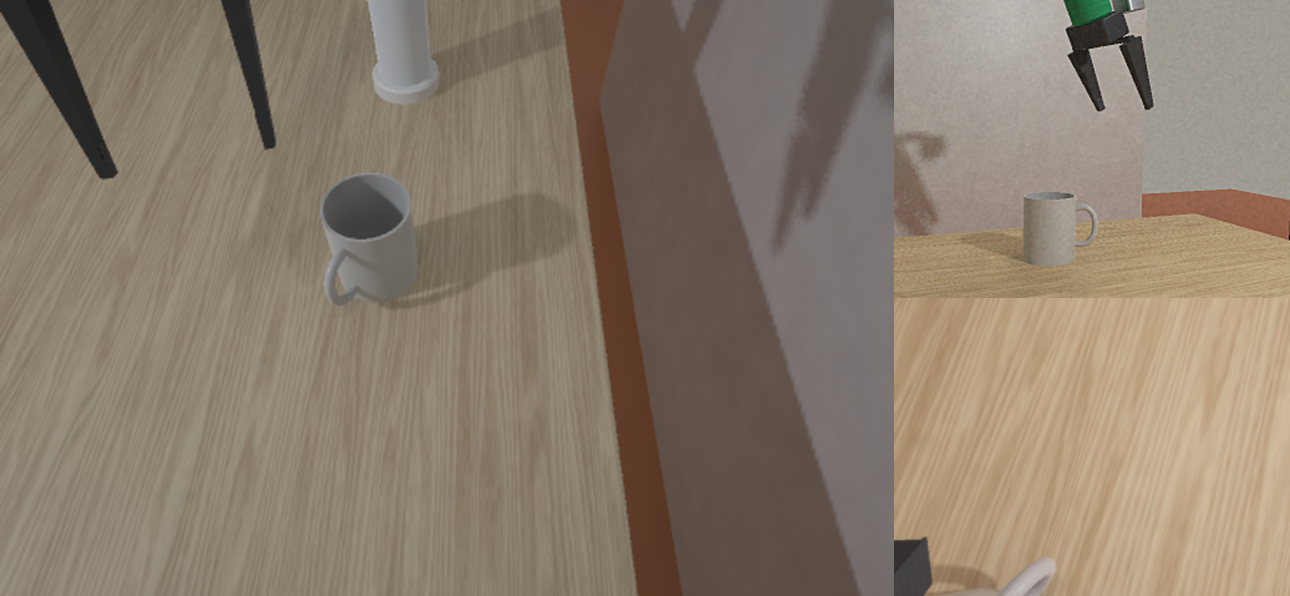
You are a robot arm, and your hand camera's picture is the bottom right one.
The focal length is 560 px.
<question>Please tell me the depth of pixel (1273, 507) as seen from the camera.
(A) 590 mm (B) 372 mm</question>
<answer>B</answer>
<question>Give the 3D distance separating pixel (1089, 528) and pixel (1078, 341).
(A) 262 mm (B) 132 mm (C) 520 mm</question>
<answer>B</answer>
<question>What distance separates pixel (1078, 341) from the camera?
(A) 609 mm (B) 408 mm</question>
<answer>B</answer>
<question>please estimate depth for pixel (1089, 528)
(A) 383 mm (B) 727 mm</question>
<answer>A</answer>
